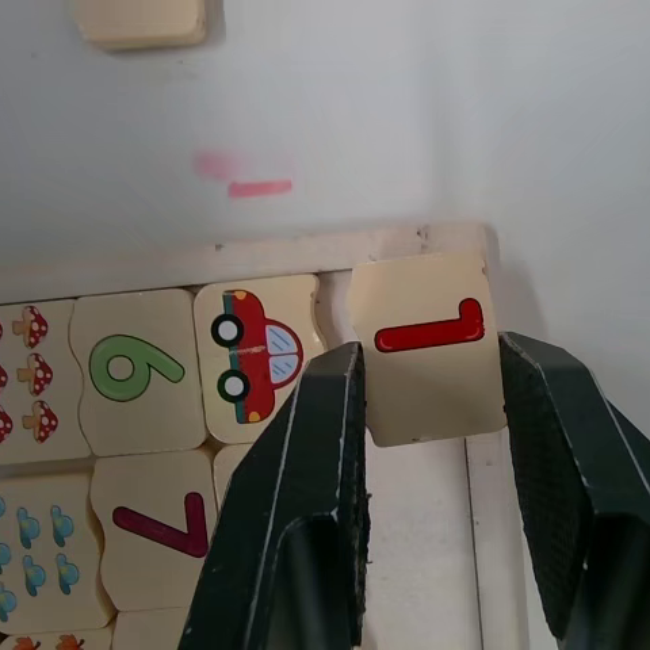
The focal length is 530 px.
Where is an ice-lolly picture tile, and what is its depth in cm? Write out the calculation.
Pixel: (132, 339)
Edge pixels: (128, 294), (145, 452)
Size in pixels = sqrt((145 - 128)^2 + (452 - 294)^2) = 159 px
Real size ≈ 3.5 cm
Distance = focal length * real size / size in pixels = 530 * 3.5 / 159 = 11.7 cm
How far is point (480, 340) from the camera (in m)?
0.099
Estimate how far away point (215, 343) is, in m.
0.114
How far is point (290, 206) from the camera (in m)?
0.116
